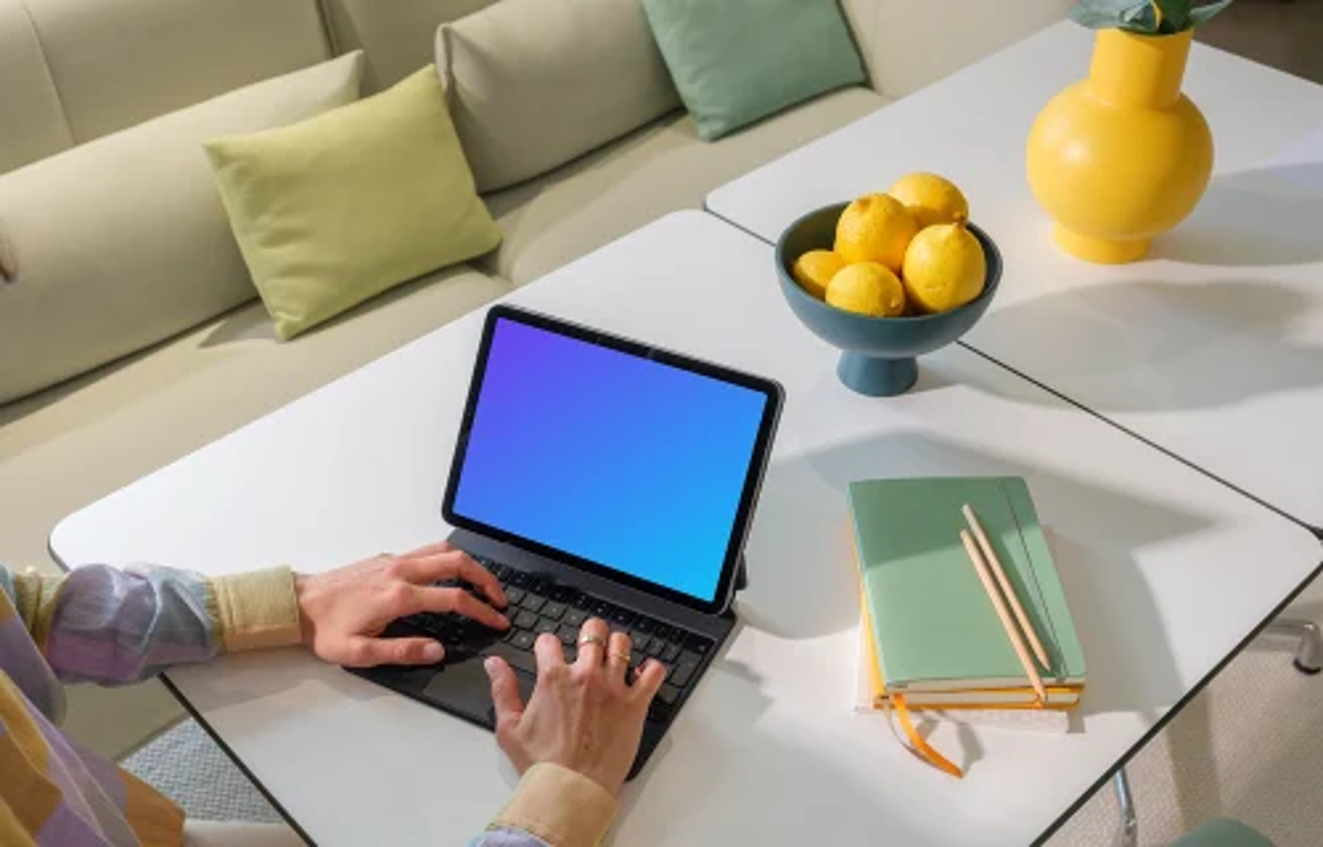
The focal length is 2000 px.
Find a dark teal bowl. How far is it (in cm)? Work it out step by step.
Position in the image: (866, 334)
Endpoints: (776, 268), (945, 345)
Span in the image = √((945 − 776)² + (345 − 268)²) = 186 px
True span ≈ 18.6 cm
Distance = focal length × true span / span in the image = 2000 × 18.6 / 186 = 200.0 cm
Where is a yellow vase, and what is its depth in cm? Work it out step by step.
Position in the image: (1123, 149)
Endpoints: (1088, 260), (1154, 35)
Span in the image = √((1154 − 1088)² + (260 − 35)²) = 234 px
True span ≈ 25.4 cm
Distance = focal length × true span / span in the image = 2000 × 25.4 / 234 = 217.1 cm
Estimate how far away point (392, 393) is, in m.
2.11
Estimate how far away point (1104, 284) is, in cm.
221.9
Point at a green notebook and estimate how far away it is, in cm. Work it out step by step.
Position in the image: (951, 588)
Endpoints: (871, 480), (1046, 684)
Span in the image = √((1046 − 871)² + (684 − 480)²) = 269 px
True span ≈ 24.7 cm
Distance = focal length × true span / span in the image = 2000 × 24.7 / 269 = 183.6 cm
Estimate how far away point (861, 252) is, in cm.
200.8
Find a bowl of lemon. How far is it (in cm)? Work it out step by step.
Position in the image: (890, 279)
Endpoints: (808, 326), (975, 226)
Span in the image = √((975 − 808)² + (326 − 226)²) = 195 px
True span ≈ 19.4 cm
Distance = focal length × true span / span in the image = 2000 × 19.4 / 195 = 199.0 cm
